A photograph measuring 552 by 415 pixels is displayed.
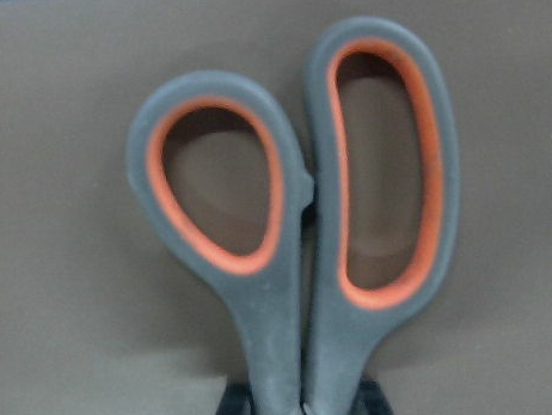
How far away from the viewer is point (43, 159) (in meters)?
0.135

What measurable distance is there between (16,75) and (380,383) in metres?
0.122

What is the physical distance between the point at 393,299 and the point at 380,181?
0.030 metres

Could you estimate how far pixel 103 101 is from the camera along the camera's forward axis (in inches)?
5.29

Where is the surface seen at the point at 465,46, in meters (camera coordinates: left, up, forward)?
(-0.047, 0.040, 0.139)

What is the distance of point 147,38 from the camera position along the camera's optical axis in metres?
0.133

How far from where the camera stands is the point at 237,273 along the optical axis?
13.2cm

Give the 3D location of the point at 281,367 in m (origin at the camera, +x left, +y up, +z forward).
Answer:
(-0.001, -0.040, 0.138)

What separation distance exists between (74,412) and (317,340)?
0.224ft

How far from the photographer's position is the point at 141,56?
0.438 feet

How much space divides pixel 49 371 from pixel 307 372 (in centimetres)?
6.8

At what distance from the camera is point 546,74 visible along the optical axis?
0.142 meters

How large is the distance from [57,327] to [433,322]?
9.9 centimetres

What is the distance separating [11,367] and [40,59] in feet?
0.261

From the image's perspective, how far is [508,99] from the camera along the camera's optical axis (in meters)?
0.142

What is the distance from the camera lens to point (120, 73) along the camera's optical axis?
5.27 inches

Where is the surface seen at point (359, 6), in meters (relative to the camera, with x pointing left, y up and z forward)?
(-0.020, 0.048, 0.136)

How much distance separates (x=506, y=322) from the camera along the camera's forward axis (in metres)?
0.151
